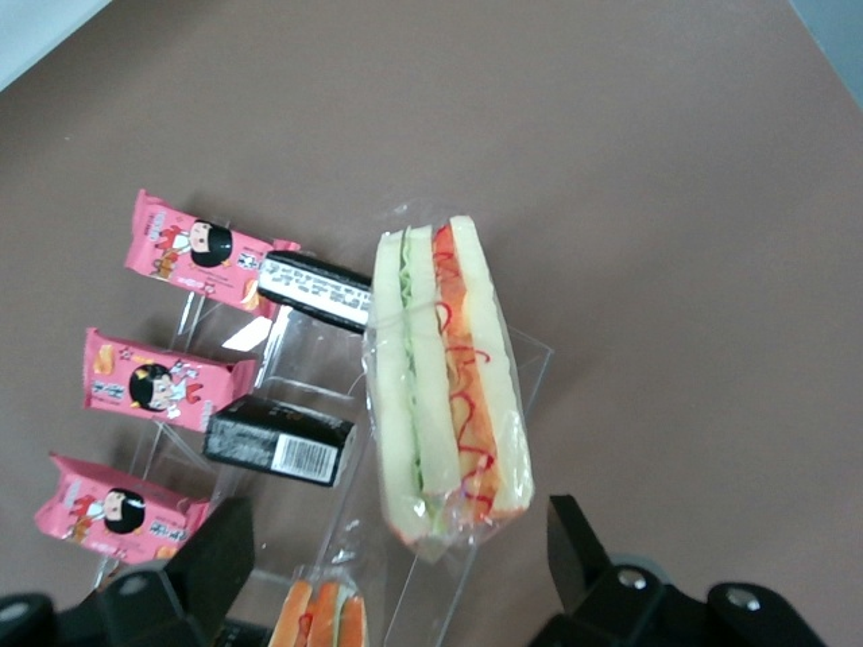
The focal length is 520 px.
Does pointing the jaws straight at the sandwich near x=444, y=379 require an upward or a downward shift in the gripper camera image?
up
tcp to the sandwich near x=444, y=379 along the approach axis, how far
4.5 cm
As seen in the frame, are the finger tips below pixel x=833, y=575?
no
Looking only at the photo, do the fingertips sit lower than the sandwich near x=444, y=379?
yes
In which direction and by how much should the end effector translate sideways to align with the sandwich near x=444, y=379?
right by 1.2 cm
